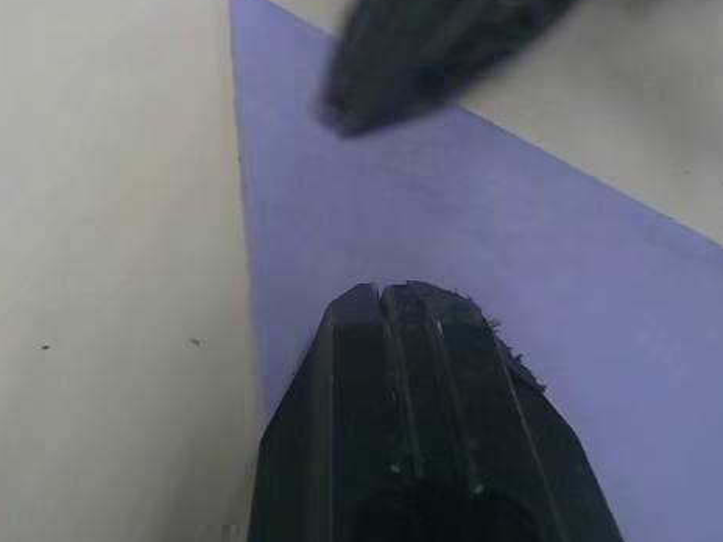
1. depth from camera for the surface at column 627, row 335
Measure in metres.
0.105 meters
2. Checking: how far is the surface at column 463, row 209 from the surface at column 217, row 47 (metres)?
0.056 meters
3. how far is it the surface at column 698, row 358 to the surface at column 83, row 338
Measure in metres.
0.099 meters
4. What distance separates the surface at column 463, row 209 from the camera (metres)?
0.110 meters
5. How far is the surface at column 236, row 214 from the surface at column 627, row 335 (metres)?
0.069 meters
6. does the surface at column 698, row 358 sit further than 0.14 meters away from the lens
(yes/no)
No
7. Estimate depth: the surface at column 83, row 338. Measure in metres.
0.089 meters
